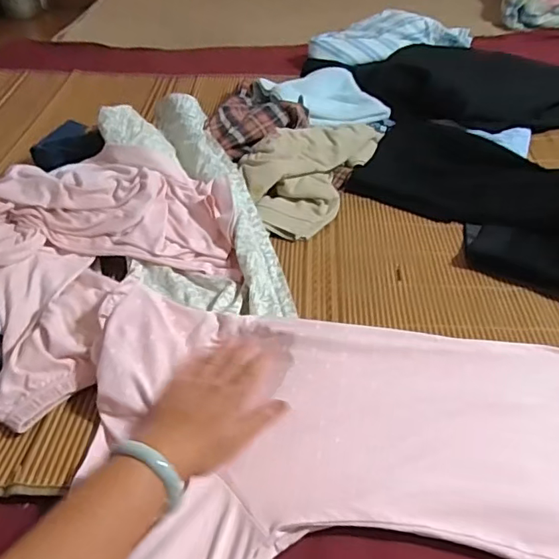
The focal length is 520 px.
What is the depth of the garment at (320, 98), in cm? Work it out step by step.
Opposite edges: (257, 80), (389, 115)
Actual size ≈ 26.2 cm
Size in pixels = √((389 − 257)² + (115 − 80)²) = 137 px
Distance from the camera = focal length × actual size / size in pixels = 520 × 26.2 / 137 = 99.4 cm
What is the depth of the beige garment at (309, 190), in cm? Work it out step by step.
Opposite edges: (240, 159), (371, 158)
Actual size ≈ 21.2 cm
Size in pixels = √((371 − 240)² + (159 − 158)²) = 131 px
Distance from the camera = focal length × actual size / size in pixels = 520 × 21.2 / 131 = 84.2 cm
